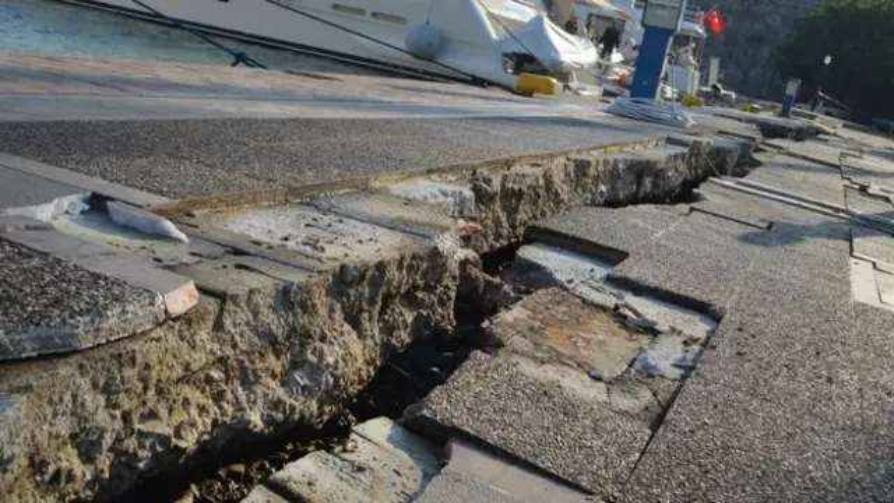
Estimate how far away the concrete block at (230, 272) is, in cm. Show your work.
Edge pixels: (168, 267), (310, 274)
Actual size ~ 35.0 cm
Size in pixels = sqrt((310 - 168)**2 + (274 - 267)**2) = 142 px
Focal length ~ 850 px
Depth = focal length * actual size / size in pixels = 850 * 35.0 / 142 = 209.5 cm
